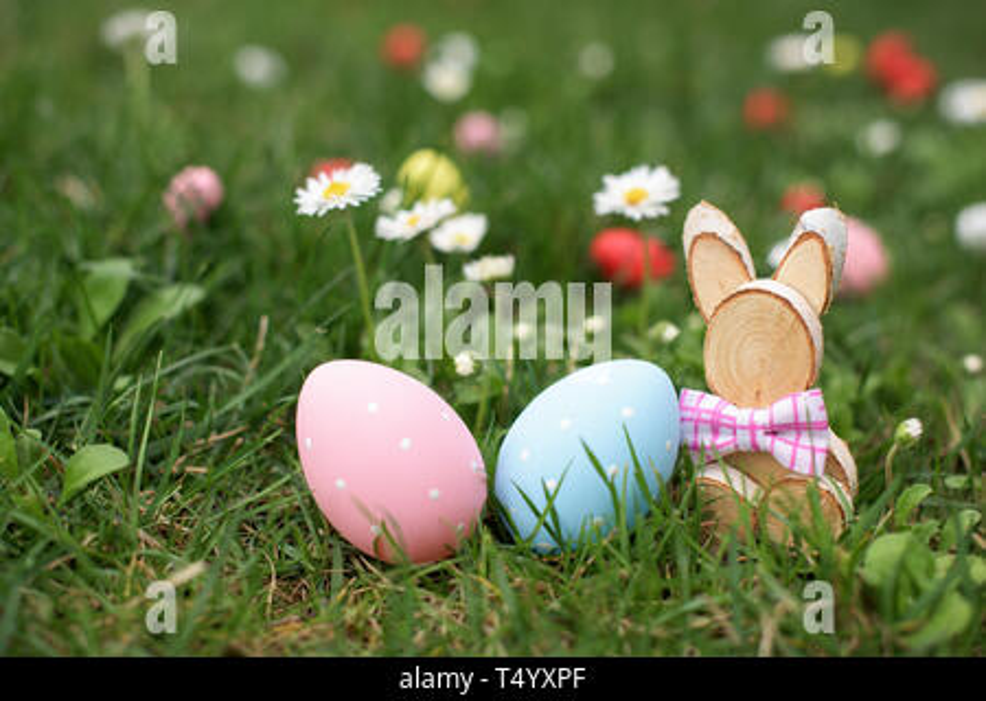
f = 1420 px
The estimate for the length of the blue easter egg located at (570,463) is 0.057 metres.
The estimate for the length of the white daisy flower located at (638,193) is 0.025 metres.
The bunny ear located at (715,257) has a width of 0.016 metres.
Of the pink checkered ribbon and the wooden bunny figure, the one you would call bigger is the wooden bunny figure.
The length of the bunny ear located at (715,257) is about 0.030 metres.
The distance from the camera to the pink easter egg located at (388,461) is 0.363 metres.
